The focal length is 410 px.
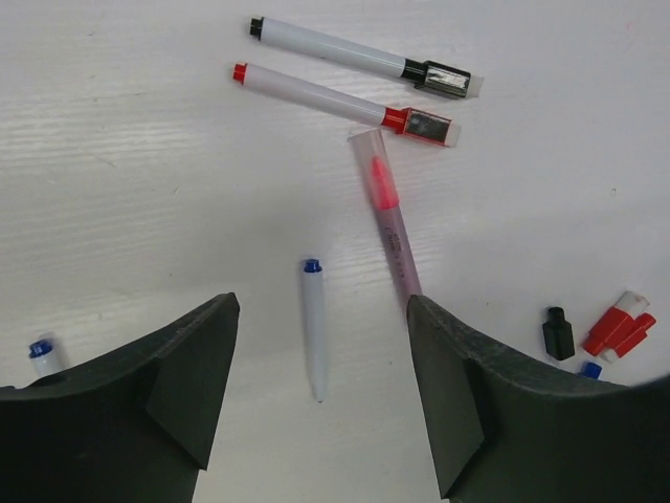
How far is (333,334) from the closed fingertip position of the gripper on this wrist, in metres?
0.09

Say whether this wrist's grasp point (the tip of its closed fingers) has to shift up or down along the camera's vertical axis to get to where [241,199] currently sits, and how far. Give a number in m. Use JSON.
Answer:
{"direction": "up", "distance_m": 0.044}

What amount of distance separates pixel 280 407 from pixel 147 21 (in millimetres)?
202

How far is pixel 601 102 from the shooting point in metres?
0.23

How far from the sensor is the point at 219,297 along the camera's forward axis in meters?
0.14

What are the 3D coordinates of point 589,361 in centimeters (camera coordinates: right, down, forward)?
(17.1, 7.0, 27.5)

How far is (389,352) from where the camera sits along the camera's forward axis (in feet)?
0.79

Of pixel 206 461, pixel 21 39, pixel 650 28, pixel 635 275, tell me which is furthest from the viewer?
pixel 635 275

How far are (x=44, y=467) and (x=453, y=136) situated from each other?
0.20m

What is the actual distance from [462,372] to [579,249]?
0.680 ft

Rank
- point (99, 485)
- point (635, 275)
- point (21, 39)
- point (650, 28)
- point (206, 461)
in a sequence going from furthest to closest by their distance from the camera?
1. point (635, 275)
2. point (650, 28)
3. point (21, 39)
4. point (206, 461)
5. point (99, 485)

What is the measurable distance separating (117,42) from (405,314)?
192 mm

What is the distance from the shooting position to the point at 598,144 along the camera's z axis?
0.23 m

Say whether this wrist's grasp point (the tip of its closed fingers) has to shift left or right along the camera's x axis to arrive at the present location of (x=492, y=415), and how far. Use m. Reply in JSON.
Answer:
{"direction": "right", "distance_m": 0.032}

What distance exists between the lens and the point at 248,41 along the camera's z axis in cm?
18.1

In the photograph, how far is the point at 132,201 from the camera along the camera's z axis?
189 mm

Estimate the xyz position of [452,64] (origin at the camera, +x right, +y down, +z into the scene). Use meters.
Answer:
(0.057, -0.096, 0.203)

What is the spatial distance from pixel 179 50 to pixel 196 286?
0.11 m

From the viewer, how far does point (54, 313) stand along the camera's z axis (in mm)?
195

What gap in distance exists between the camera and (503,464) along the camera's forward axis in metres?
0.07

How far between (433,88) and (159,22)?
12.5cm

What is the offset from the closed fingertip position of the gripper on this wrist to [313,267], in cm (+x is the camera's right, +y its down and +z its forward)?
(-0.7, -1.1, 6.1)

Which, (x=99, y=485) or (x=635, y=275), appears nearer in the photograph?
(x=99, y=485)

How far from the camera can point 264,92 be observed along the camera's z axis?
0.19 metres

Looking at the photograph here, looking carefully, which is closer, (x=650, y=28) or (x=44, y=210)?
(x=44, y=210)

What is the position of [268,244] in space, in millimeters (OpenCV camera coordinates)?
(-35, -6, 208)

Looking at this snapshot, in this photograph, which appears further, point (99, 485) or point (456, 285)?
point (456, 285)
